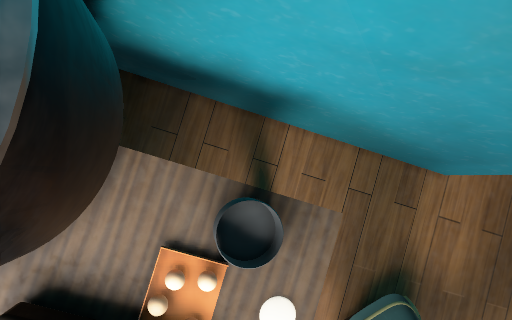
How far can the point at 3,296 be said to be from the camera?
1.138 meters

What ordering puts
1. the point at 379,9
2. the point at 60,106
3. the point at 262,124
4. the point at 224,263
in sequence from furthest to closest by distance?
the point at 262,124
the point at 224,263
the point at 379,9
the point at 60,106

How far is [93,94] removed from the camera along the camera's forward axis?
2.792ft

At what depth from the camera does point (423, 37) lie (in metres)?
0.828

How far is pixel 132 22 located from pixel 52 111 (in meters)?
0.722

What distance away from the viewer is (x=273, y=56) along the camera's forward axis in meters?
1.193

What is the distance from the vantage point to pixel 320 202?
6.968 ft

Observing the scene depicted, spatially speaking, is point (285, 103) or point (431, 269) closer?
point (285, 103)

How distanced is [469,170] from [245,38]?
135.3cm

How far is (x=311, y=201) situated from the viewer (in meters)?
2.117

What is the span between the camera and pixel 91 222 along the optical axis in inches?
46.43

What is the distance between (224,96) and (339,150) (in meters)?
0.667

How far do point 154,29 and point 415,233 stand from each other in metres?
1.668

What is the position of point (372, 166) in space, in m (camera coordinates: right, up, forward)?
(0.607, -0.034, 2.172)

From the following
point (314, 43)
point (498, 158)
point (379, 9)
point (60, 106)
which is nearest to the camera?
point (60, 106)

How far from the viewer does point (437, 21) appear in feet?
2.476

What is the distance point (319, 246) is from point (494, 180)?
4.912 feet

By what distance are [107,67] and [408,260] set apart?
1808 millimetres

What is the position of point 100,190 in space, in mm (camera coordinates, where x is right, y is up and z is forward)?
(-443, -87, 1187)

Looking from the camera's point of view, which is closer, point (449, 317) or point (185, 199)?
point (185, 199)

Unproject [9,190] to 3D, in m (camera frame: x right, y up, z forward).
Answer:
(-0.347, -0.043, 0.587)

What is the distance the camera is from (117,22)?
1.309m

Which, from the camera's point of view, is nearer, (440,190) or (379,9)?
(379,9)
